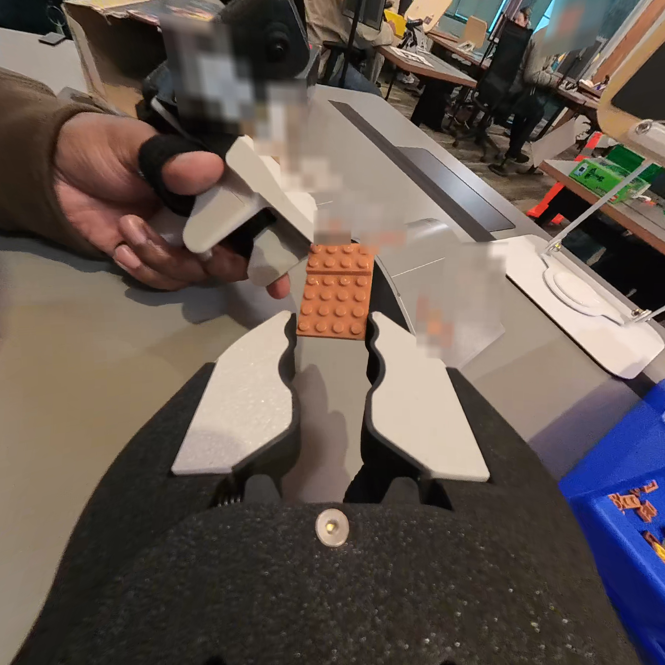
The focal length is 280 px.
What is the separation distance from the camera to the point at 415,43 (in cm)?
195.2

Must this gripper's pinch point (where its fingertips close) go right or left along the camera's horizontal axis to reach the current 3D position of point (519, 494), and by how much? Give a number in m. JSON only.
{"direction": "right", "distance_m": 0.040}

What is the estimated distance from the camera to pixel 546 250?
0.40 meters

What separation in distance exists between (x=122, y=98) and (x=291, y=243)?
15.05 inches

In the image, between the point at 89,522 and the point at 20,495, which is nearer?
the point at 89,522

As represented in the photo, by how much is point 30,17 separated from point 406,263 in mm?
1882

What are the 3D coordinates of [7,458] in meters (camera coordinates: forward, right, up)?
(0.138, -0.161, -0.062)

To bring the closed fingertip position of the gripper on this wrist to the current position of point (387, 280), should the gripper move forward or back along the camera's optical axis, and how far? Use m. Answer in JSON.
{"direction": "forward", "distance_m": 0.098}

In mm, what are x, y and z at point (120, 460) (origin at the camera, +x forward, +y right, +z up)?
(64, -48, -29)

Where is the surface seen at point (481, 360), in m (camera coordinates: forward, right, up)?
(0.264, 0.141, -0.026)

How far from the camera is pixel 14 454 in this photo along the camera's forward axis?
14.0 centimetres

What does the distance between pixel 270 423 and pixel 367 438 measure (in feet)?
0.09

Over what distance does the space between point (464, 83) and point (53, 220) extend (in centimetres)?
275.9

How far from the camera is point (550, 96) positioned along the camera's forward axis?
3.12 m

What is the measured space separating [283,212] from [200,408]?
3.49 inches

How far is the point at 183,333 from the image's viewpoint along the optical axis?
0.656ft

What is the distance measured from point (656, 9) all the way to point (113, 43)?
723.1 centimetres

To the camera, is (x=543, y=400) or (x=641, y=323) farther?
(x=641, y=323)

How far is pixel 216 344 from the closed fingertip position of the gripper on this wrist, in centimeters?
10.3

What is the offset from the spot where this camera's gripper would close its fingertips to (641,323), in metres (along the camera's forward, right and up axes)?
(0.231, 0.416, 0.004)

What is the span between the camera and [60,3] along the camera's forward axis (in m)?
1.08

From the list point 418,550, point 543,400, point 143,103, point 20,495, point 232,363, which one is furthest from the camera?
point 543,400

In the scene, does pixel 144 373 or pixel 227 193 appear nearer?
pixel 227 193

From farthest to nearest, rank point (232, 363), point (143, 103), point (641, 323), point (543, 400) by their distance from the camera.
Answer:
point (641, 323) > point (543, 400) > point (143, 103) > point (232, 363)

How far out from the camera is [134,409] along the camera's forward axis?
16.5cm

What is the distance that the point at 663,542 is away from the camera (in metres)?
0.20

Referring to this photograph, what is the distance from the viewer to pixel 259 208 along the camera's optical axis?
5.11 inches
